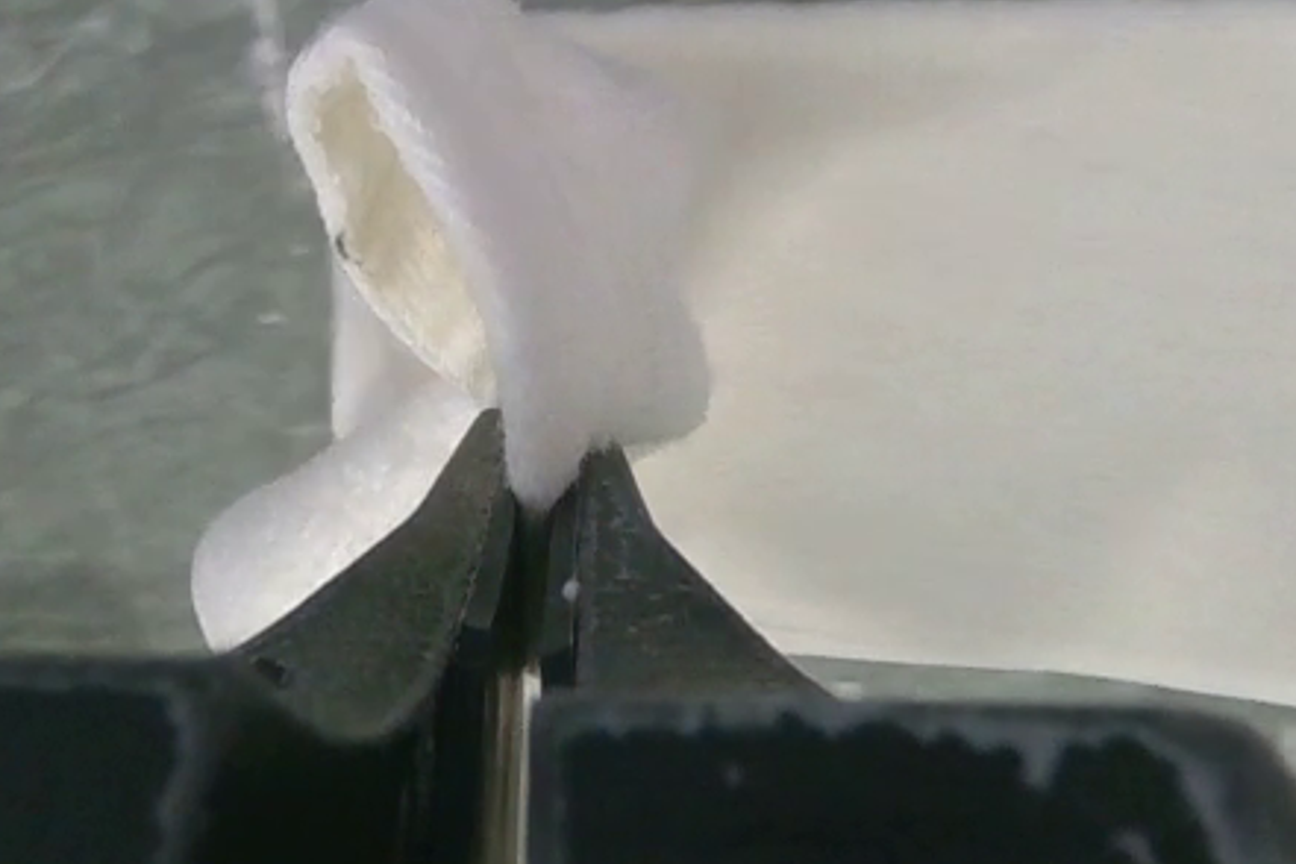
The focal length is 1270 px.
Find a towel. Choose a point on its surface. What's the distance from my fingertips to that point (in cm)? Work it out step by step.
Where the fingertips would meet: at (559, 430), depth: about 14.9 cm
Towel: at (1224, 345), depth: about 26.9 cm
Ahead = object depth - fingertip depth = 26.9 - 14.9 = 12.0 cm
Right of the fingertips: about 13.7 cm
Down from the fingertips: about -0.4 cm
Straight-line distance = sqrt(ahead^2 + right^2 + down^2) = sqrt(12.0^2 + 13.7^2 + (-0.4)^2) = 18.2 cm
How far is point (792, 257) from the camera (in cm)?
29.5
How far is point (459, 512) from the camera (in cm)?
10.5
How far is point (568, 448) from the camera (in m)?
0.125
